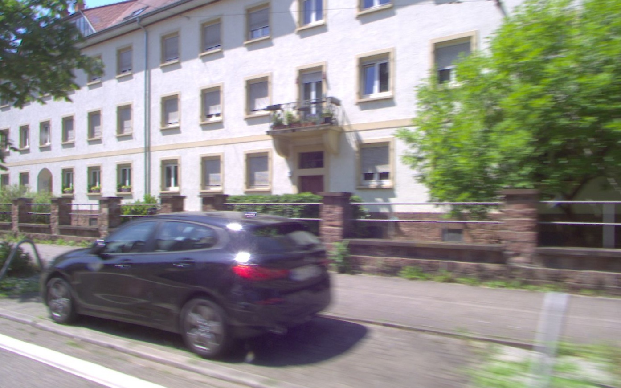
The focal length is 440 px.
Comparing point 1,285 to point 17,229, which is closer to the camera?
point 1,285

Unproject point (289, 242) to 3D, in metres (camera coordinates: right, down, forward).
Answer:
(-0.23, 0.52, 4.91)

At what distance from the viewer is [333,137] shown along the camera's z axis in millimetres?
15706

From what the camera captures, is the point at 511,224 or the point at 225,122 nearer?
the point at 511,224

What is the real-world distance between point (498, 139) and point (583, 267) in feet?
12.5

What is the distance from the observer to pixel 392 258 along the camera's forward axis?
8.42 metres

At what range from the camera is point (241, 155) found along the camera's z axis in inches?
735

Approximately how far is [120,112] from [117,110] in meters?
0.19

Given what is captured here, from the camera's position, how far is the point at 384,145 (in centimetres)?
1531

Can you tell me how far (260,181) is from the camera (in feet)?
60.1

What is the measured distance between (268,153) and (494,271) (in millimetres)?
12080

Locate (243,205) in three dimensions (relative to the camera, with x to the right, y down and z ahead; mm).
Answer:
(-1724, 274, 11224)

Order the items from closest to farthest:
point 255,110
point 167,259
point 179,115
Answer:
point 167,259 < point 255,110 < point 179,115

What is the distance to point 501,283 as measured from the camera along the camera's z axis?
7.25 metres

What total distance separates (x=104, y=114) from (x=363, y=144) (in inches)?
632

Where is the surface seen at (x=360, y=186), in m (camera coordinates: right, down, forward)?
(1.78, -0.24, 15.55)

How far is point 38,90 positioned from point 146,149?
36.8 ft

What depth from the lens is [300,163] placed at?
17.2m

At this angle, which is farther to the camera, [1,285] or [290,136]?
[290,136]

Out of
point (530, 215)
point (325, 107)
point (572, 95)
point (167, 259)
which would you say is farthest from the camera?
point (325, 107)

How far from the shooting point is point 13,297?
7457 mm

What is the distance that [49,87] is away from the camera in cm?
1074

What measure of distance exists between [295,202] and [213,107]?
11.0 metres
